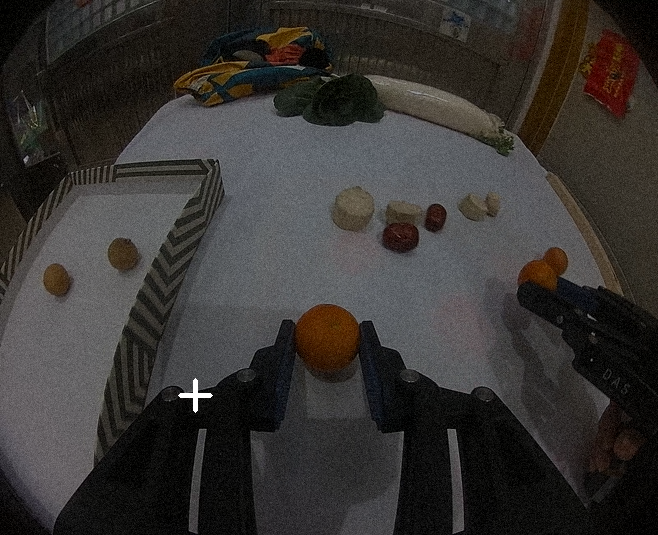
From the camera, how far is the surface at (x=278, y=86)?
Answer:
~38.9 centimeters
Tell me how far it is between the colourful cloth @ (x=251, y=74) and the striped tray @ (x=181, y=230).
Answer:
~36.5 centimeters
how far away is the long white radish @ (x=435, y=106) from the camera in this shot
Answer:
~35.4 centimeters
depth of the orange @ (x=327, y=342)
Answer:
~10.4 centimeters
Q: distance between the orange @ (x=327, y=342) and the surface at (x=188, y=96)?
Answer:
~58.2 centimeters
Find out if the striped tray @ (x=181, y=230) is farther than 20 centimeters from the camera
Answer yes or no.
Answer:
no
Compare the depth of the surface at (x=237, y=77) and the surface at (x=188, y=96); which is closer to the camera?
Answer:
the surface at (x=237, y=77)
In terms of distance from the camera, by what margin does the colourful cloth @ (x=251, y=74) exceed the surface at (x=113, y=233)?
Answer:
~16.3 centimeters
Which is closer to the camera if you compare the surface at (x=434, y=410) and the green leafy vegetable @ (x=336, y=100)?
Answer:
the surface at (x=434, y=410)
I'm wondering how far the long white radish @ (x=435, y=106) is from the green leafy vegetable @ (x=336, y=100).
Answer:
~18.8 centimeters
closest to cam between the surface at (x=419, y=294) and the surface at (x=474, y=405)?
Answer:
the surface at (x=474, y=405)
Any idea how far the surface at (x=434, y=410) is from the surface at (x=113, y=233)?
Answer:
~25.3 centimeters
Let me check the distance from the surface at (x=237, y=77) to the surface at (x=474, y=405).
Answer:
~49.0 centimeters
